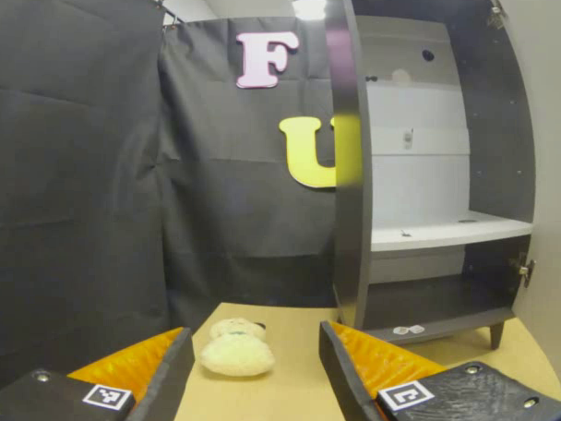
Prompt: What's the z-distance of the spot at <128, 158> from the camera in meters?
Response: 0.967

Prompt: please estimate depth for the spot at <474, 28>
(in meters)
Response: 0.502

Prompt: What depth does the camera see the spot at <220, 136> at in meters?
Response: 1.143

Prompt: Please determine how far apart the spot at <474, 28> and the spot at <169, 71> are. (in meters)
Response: 1.201

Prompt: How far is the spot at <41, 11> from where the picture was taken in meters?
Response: 0.494

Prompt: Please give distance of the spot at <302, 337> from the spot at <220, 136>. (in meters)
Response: 0.893

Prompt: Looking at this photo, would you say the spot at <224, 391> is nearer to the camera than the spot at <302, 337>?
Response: yep

